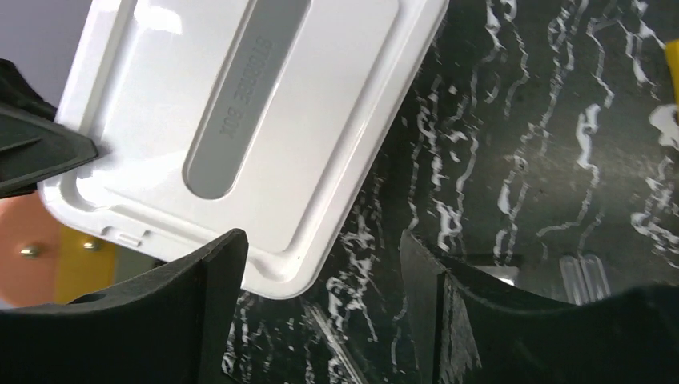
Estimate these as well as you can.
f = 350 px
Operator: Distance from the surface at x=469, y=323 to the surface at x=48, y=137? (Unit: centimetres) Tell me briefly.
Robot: The distance of the surface at x=48, y=137 from the surface at x=469, y=323 is about 27 centimeters.
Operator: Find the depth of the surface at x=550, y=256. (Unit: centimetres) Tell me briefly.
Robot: The depth of the surface at x=550, y=256 is 30 centimeters.
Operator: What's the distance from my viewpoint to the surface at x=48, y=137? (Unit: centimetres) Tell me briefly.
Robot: The estimated depth of the surface at x=48, y=137 from the camera is 23 centimeters.
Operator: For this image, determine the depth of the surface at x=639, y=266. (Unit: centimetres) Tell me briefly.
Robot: The camera sees the surface at x=639, y=266 at a depth of 27 centimeters.
